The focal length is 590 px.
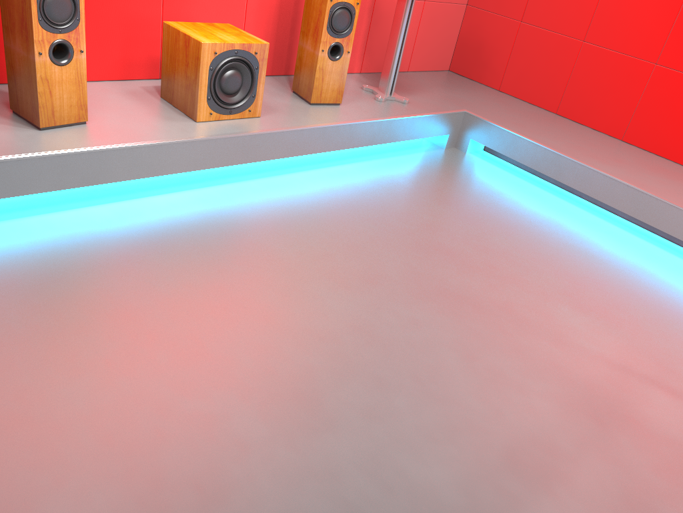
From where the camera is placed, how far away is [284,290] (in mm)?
2149

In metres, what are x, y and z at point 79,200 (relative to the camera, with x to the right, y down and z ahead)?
(-1.07, -0.23, 2.41)

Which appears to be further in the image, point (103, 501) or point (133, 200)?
point (133, 200)

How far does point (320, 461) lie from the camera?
60.0 inches

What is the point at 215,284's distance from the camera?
210 centimetres

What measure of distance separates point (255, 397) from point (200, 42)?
1.62 meters

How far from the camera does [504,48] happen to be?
4.36m

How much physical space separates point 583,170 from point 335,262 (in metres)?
1.74

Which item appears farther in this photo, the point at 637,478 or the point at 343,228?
the point at 343,228

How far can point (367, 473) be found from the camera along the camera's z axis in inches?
59.9

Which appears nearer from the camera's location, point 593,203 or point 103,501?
point 103,501

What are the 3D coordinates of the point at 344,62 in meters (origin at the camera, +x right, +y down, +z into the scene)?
(0.02, -1.06, 3.24)

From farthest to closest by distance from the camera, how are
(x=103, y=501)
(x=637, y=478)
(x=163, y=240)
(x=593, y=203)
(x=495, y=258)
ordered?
(x=593, y=203) → (x=495, y=258) → (x=163, y=240) → (x=637, y=478) → (x=103, y=501)

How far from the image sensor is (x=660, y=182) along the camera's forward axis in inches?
129

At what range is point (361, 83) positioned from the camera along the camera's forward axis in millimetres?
3896

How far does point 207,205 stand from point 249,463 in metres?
1.38

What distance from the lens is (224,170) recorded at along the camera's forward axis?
2.93 m

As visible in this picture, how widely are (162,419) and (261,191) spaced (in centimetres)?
146

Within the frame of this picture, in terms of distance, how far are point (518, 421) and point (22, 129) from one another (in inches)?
82.5

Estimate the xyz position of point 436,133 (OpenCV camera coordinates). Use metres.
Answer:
(0.60, -0.77, 3.71)

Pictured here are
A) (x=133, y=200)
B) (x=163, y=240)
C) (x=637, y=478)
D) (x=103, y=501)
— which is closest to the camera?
(x=103, y=501)

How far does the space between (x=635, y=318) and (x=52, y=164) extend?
2380 mm

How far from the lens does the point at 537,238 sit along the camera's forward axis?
2946 mm
